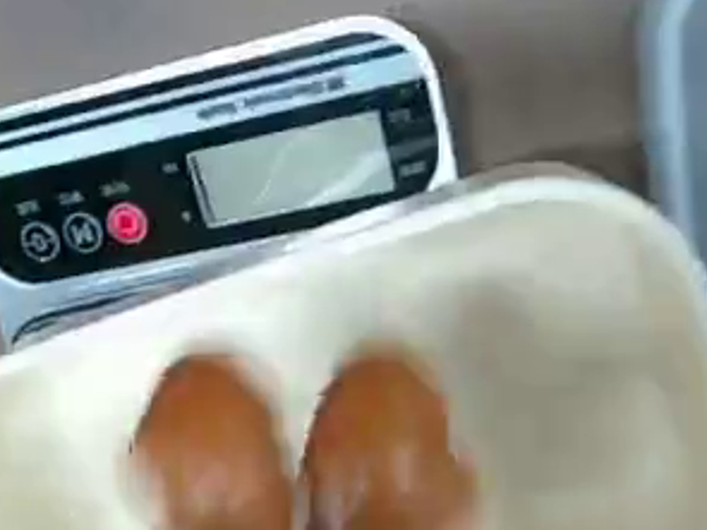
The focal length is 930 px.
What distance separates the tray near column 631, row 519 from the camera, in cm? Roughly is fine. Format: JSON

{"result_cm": 22}

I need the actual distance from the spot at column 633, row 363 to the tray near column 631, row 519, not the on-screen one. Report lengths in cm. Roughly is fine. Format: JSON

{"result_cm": 4}

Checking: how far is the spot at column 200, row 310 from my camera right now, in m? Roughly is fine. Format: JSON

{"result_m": 0.20}

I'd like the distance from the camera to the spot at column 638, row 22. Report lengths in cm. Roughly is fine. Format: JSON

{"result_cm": 25}

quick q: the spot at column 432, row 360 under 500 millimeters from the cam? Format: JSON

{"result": true}

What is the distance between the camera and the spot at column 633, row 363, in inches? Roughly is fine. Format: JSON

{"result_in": 8}

